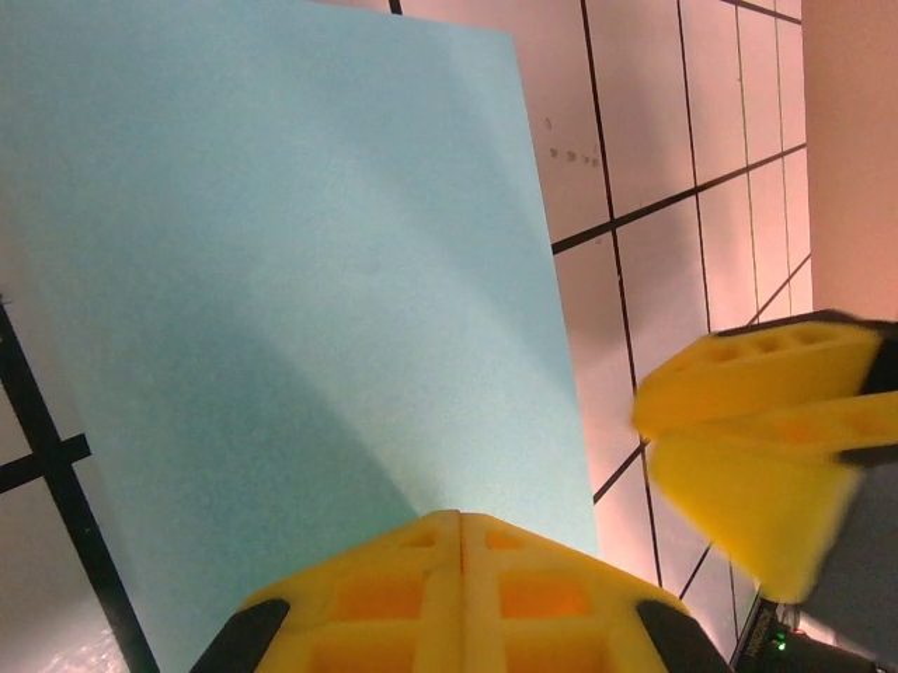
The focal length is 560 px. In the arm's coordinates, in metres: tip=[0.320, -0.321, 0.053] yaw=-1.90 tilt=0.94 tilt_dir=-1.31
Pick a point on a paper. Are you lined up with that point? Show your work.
Paper: at (309, 281)
Going straight down, the gripper lands at: (308, 495)
Offset right in the picture ≈ 0.000 m
Offset up in the picture ≈ 0.047 m
Picture right, in the arm's axes = (cos(yaw), sin(yaw)) = (cos(-1.90), sin(-1.90)) = (-0.323, -0.946)
Picture up, in the arm's axes = (-sin(yaw), cos(yaw)) = (0.946, -0.323)
Move = offset right × picture right + offset up × picture up = 0.000 × (-0.323, -0.946) + 0.047 × (0.946, -0.323) = (0.044, -0.015) m
Goal = tip + move = (0.320, -0.321) + (0.044, -0.015) = (0.364, -0.336) m
Distance to move = √(0.044² + (-0.015)²) = 0.046 m
Lined up (within 0.02 m)? 0.046 ≥ 0.02, so no
